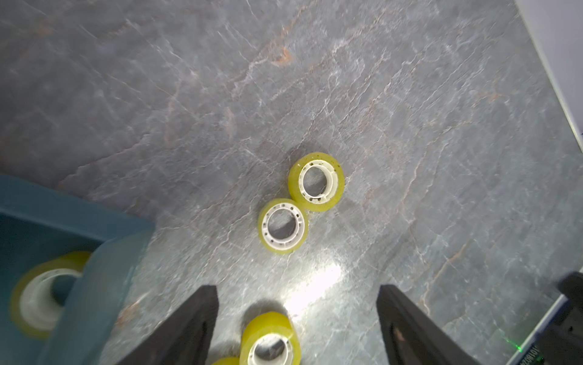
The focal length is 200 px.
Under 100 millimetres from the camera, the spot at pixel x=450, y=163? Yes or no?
No.
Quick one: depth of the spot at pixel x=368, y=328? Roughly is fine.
Roughly 199 millimetres.
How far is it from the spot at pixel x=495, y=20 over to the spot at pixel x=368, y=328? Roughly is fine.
Roughly 363 millimetres.
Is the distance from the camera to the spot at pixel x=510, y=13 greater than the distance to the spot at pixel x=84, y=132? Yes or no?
Yes.
